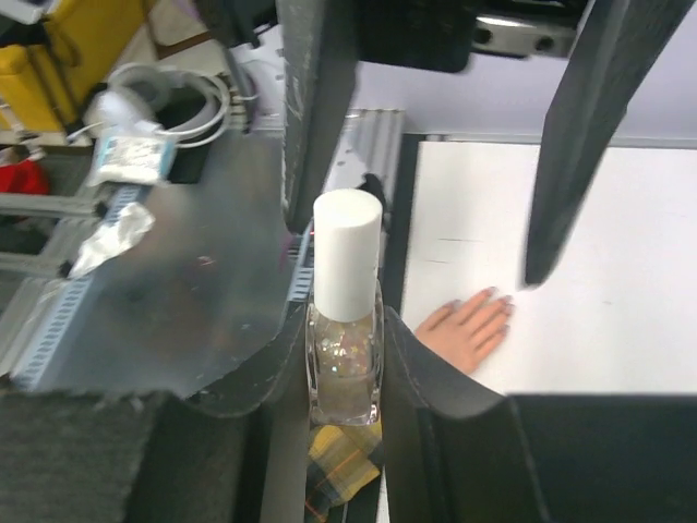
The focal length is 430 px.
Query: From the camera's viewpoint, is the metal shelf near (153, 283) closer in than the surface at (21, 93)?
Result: Yes.
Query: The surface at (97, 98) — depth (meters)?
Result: 2.169 meters.
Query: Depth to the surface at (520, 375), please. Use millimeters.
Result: 524 millimeters.
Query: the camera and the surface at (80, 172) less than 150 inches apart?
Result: Yes.
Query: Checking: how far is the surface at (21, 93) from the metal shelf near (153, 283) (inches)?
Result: 71.2 inches.
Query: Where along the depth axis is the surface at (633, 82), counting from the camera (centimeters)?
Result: 9.3 centimeters.
